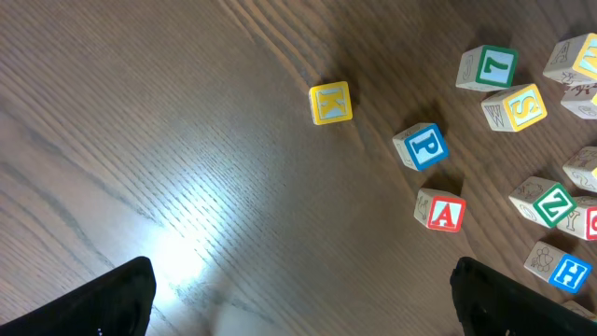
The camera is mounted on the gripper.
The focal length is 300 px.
Reading the scene left to right like a line of text, which comes first, the blue-faced cube near 554,265 or the yellow cube near 328,96?
1: the yellow cube 2: the blue-faced cube

1

Suppose the blue block near 573,270 got nudged directly away from the yellow cube near 328,96. Would it move to the right or left in the image?
1: right 2: left

1

If the image were flipped top to bottom before planning, on which side, left or right, would the wooden cube near 488,62 appear?
1: left 2: right

2

For the quickest grab of the blue-faced cube near 554,265, should the gripper parked at the left or right edge of the picture be used?
1: left 2: right

2

Sweeping right in the camera image, does the gripper travel away from or toward the blue block near 573,270?
1: toward 2: away from

1

